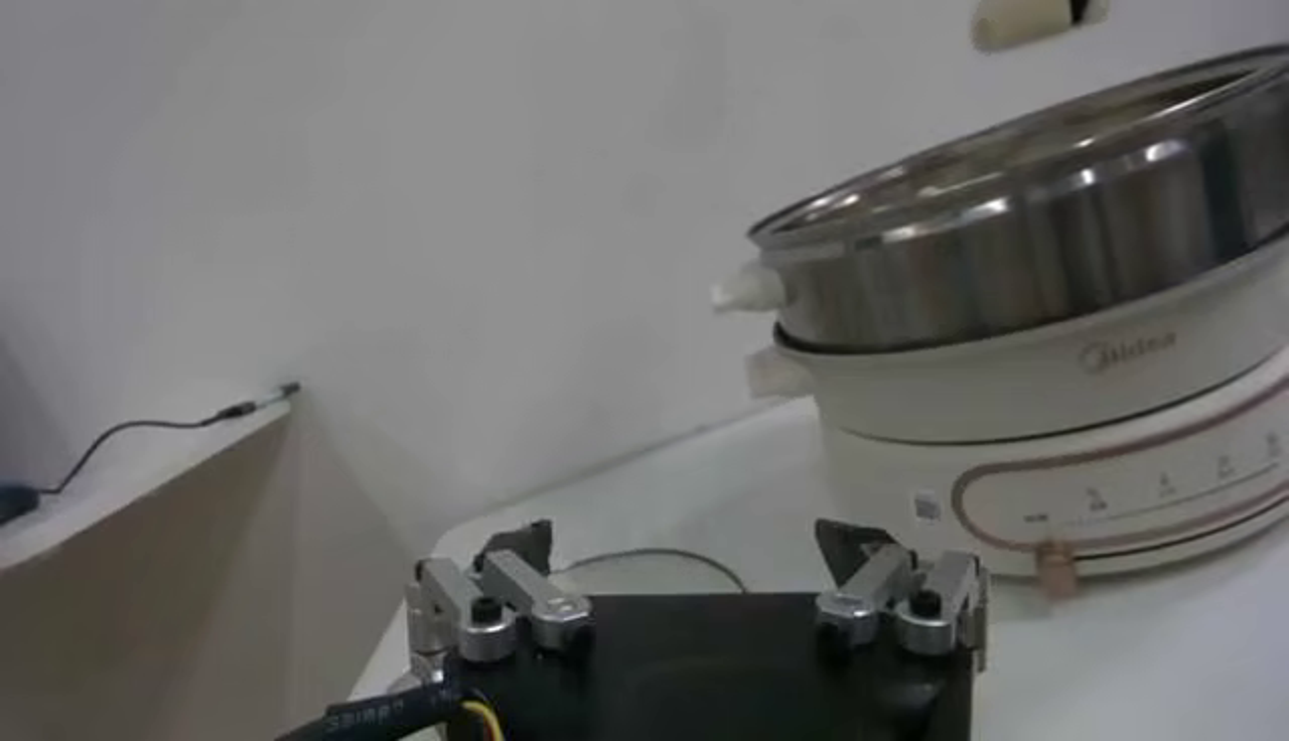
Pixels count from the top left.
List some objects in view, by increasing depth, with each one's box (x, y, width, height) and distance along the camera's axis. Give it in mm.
stainless steel steamer pot: [749, 46, 540, 308]; 272 mm
white electric cooker: [713, 48, 576, 544]; 298 mm

